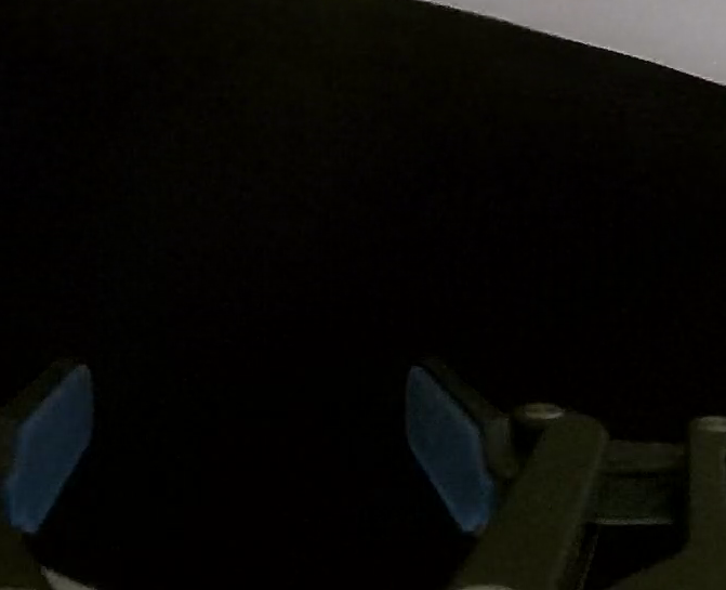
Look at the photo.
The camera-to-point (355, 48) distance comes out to 0.217 meters.
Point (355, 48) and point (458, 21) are 0.032 meters apart.
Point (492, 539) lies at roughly 0.073 meters from the camera.
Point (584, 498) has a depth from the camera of 0.081 meters.
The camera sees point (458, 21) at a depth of 0.223 meters.
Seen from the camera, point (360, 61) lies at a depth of 0.216 meters.
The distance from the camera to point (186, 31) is 0.213 meters.
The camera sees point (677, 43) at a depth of 0.236 meters.
